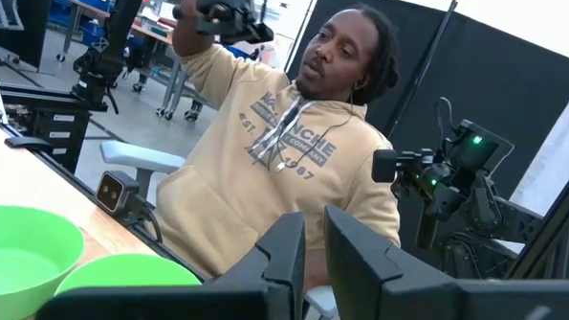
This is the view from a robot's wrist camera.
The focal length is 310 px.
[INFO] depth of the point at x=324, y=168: 0.528m
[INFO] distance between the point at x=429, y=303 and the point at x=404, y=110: 1.563m
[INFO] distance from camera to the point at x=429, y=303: 0.042m
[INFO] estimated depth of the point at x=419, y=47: 1.441m
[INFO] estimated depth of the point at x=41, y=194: 0.416m
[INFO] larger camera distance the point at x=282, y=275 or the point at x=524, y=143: the point at x=524, y=143
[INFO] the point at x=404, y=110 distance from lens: 1.481m
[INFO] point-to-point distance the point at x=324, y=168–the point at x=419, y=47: 1.197m
